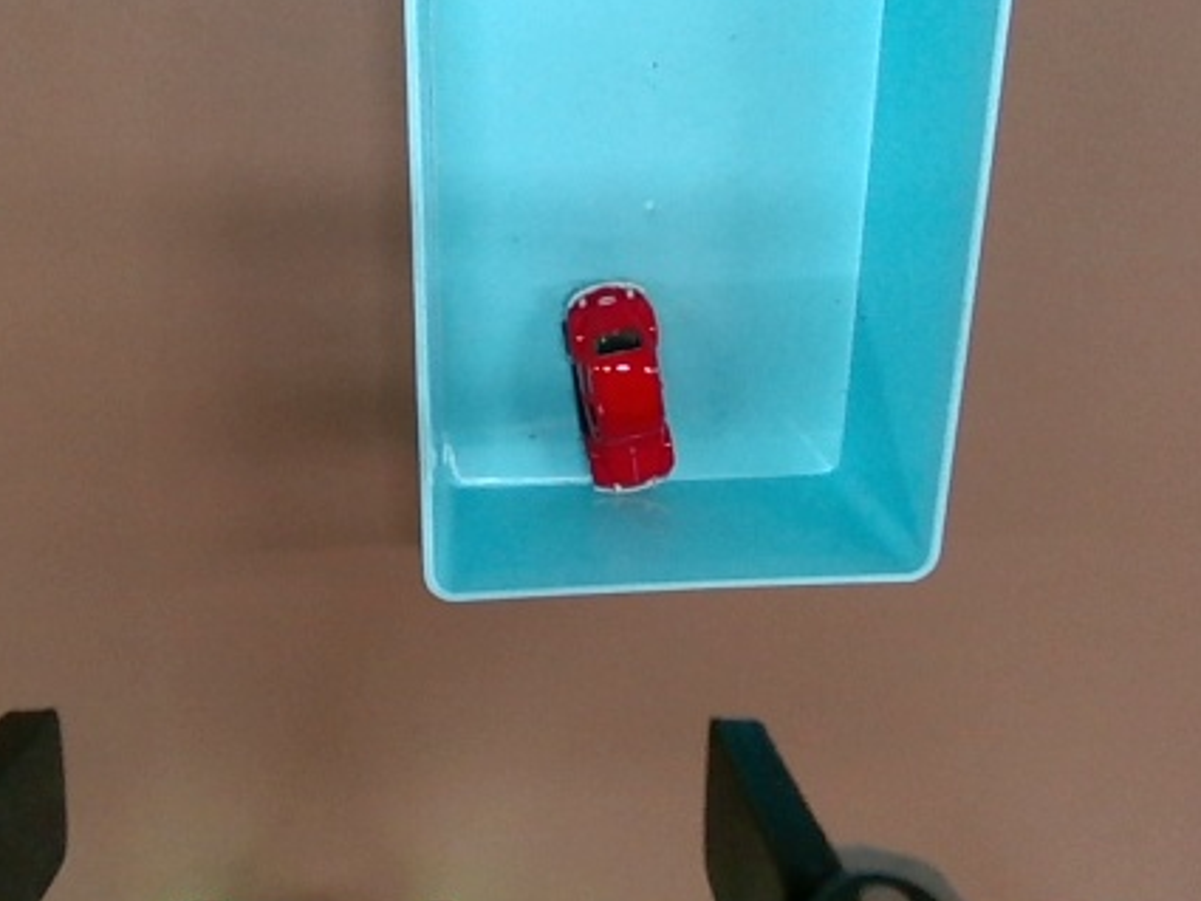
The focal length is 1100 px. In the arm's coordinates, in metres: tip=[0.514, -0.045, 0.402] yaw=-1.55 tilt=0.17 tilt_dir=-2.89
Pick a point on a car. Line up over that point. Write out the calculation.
Car: at (614, 337)
Where the gripper would land: (405, 243)
Gap right in the picture: about 0.102 m
Gap up in the picture: about -0.043 m
Picture right, in the arm's axes = (cos(yaw), sin(yaw)) = (cos(-1.55), sin(-1.55)) = (0.021, -1.000)
Picture up, in the arm's axes = (-sin(yaw), cos(yaw)) = (1.000, 0.021)
Move = gap right * picture right + gap up * picture up = 0.102 * (0.021, -1.000) + (-0.043) * (1.000, 0.021) = (-0.041, -0.103) m
Target = tip + move = (0.514, -0.045) + (-0.041, -0.103) = (0.473, -0.148) m
Distance to move = sqrt((-0.041)^2 + (-0.103)^2) = 0.111 m
Lined up before the move (within 0.02 m)? 0.111 >= 0.02, so no
